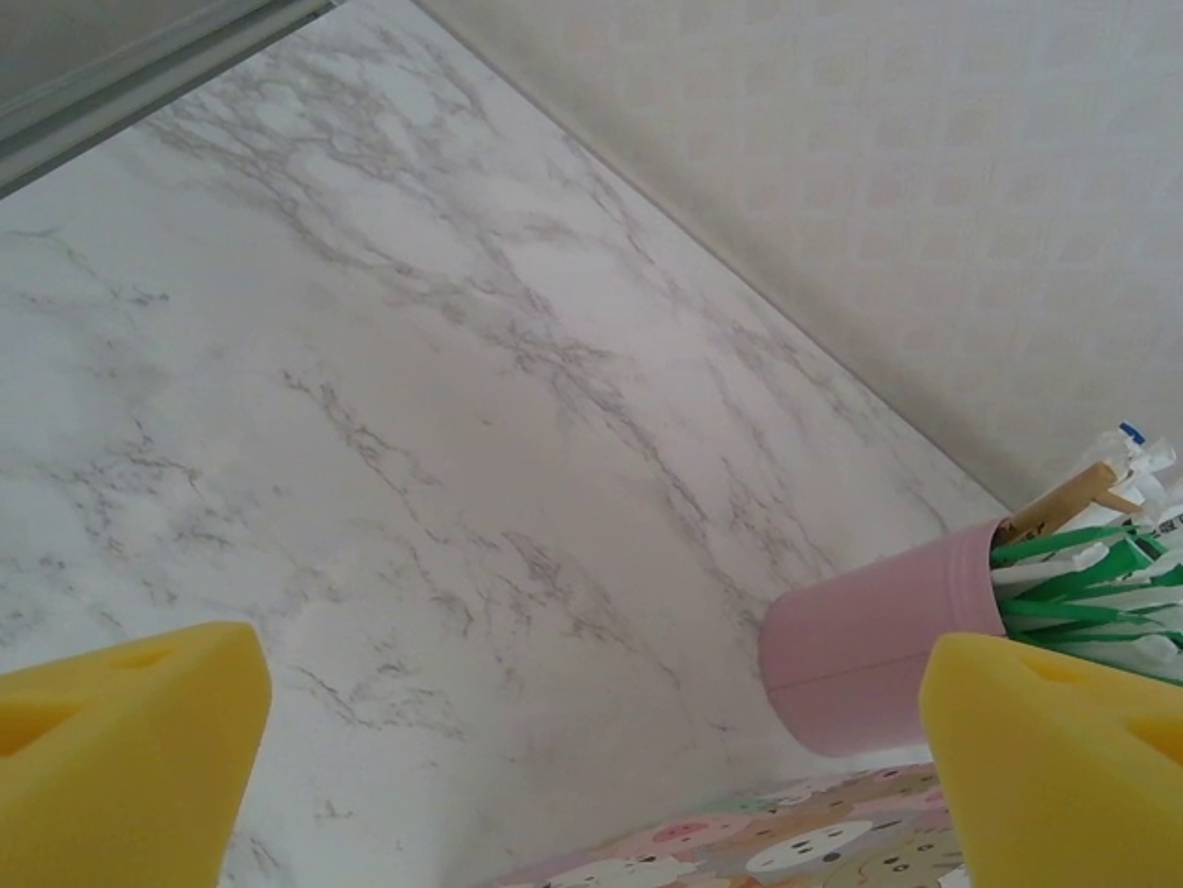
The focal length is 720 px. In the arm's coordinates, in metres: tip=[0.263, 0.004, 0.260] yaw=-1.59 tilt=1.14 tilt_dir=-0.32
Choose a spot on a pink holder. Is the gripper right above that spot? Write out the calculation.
Pink holder: at (860, 648)
Going straight down, the gripper lands at: (252, 795)
Error right in the picture ≈ 0.276 m
Error up in the picture ≈ 0.082 m
Picture right, in the arm's axes = (cos(yaw), sin(yaw)) = (cos(-1.59), sin(-1.59)) = (-0.019, -1.000)
Picture up, in the arm's axes = (-sin(yaw), cos(yaw)) = (1.000, -0.019)
Move = error right × picture right + error up × picture up = 0.276 × (-0.019, -1.000) + 0.082 × (1.000, -0.019) = (0.077, -0.278) m
Goal = tip + move = (0.263, 0.004) + (0.077, -0.278) = (0.340, -0.274) m
Distance to move = √(0.077² + (-0.278)²) = 0.288 m
Lined up (within 0.02 m)? 0.288 ≥ 0.02, so no
